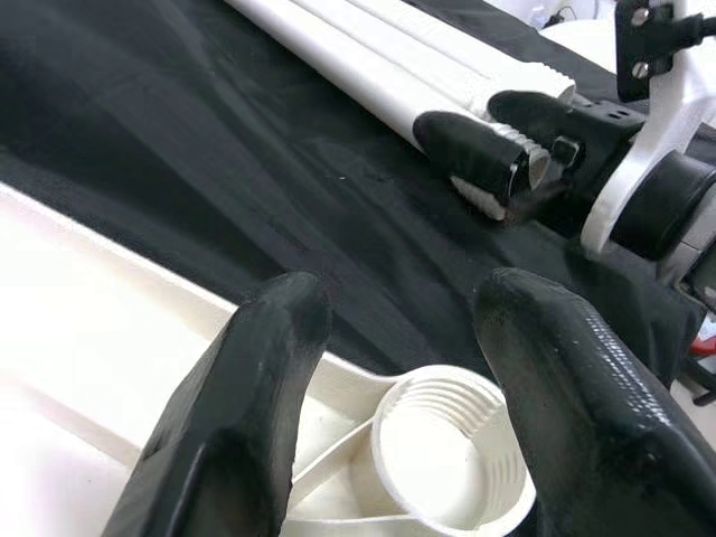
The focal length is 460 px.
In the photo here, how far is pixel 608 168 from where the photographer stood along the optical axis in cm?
21.4

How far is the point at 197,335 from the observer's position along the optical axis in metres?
0.190

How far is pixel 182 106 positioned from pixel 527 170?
199 millimetres

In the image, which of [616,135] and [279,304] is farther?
[616,135]

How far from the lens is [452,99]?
0.268 metres

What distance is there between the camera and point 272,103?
29.8 centimetres

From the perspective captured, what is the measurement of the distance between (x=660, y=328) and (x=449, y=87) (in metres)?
0.198

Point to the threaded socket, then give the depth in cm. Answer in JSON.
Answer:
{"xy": [448, 448], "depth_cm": 17.9}

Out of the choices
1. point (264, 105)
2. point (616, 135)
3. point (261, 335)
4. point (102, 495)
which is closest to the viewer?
point (261, 335)

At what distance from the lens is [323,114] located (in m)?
0.304

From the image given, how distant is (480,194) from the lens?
0.839 ft

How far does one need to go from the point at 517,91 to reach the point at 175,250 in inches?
7.78

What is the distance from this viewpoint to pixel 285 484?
72 millimetres

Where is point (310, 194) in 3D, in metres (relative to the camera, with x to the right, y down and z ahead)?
(-0.031, -0.042, 0.265)

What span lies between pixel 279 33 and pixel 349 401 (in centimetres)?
25.9

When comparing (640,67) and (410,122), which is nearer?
(640,67)

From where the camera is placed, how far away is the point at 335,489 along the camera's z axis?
164mm

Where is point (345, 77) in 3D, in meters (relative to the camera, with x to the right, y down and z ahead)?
(-0.012, -0.123, 0.297)
